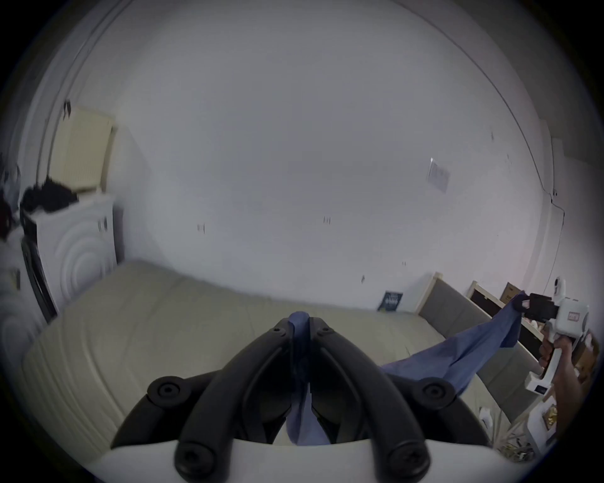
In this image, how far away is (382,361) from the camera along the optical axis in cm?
63.0

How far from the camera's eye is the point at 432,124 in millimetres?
804

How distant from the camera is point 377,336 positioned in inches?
31.76

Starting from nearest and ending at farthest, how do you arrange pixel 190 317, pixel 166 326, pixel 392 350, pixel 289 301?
pixel 166 326 → pixel 190 317 → pixel 392 350 → pixel 289 301

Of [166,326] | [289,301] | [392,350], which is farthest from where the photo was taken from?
[289,301]

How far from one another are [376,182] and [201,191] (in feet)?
3.045

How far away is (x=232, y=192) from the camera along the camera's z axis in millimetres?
832

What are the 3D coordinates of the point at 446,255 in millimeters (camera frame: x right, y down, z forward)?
(1117, 106, 1087)

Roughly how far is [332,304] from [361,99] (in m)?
1.217

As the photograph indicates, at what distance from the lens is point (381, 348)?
71.6 centimetres

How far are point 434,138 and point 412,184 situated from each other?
403mm

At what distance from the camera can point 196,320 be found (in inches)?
23.13

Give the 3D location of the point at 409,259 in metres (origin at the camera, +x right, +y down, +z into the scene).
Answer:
(0.716, 0.116, 1.052)

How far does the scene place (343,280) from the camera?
3.386 ft

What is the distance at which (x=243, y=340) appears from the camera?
1.932 feet

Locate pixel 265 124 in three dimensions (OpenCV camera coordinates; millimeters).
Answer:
(-183, -579, 749)

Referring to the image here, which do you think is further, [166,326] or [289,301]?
[289,301]

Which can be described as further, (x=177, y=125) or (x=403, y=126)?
(x=403, y=126)

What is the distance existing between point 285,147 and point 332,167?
259 millimetres

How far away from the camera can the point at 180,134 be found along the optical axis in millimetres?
699

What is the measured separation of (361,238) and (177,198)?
1.046 meters

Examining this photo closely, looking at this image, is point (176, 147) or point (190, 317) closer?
point (190, 317)

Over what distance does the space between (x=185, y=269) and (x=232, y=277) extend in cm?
30.1
